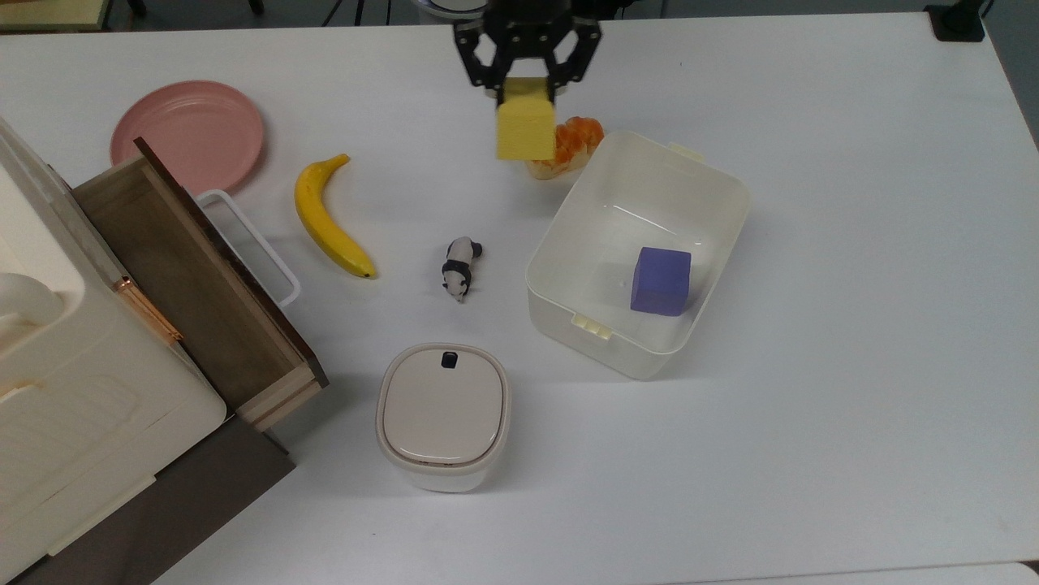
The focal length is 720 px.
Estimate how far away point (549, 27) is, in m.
0.663
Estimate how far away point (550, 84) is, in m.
0.720
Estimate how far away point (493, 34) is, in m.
0.663
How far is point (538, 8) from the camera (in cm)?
61.9
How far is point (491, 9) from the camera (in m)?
0.640
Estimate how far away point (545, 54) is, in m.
0.679
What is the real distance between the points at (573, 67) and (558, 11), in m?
0.079
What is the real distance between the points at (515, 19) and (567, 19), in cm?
5.8
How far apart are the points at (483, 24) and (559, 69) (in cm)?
9.4
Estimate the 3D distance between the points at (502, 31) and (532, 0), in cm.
5.7
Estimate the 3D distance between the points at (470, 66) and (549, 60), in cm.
7.5
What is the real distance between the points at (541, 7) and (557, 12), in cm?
1.9
